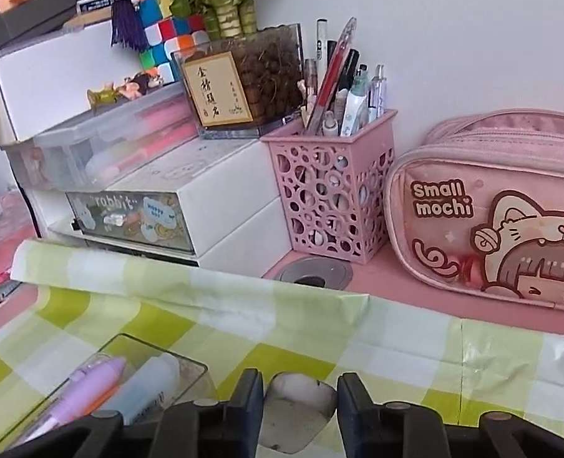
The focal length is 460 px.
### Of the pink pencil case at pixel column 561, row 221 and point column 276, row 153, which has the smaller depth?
pink pencil case at pixel column 561, row 221

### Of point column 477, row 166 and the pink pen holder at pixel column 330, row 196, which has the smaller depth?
point column 477, row 166

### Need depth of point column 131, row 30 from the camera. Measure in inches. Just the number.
13.6

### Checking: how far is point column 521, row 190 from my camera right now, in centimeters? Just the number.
21.9

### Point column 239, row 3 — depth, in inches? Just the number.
12.5

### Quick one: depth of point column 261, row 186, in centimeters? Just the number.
33.7

